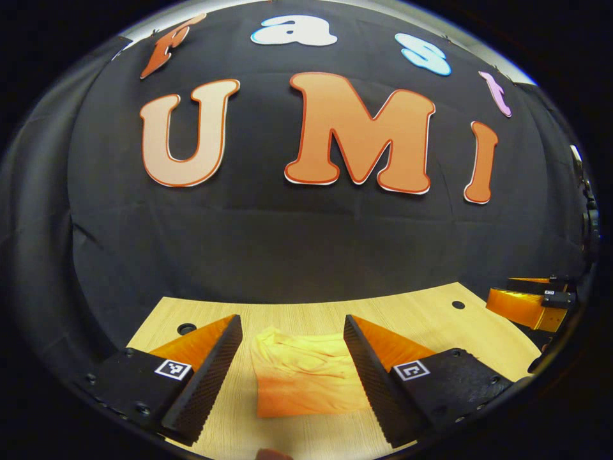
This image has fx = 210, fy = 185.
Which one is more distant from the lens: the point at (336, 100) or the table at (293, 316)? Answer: table at (293, 316)
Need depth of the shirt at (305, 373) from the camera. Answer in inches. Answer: 12.5
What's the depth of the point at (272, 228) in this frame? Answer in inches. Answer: 19.8
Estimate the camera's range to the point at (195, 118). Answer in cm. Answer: 37.7
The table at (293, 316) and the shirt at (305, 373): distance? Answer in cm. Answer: 21.6
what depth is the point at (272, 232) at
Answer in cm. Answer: 50.7
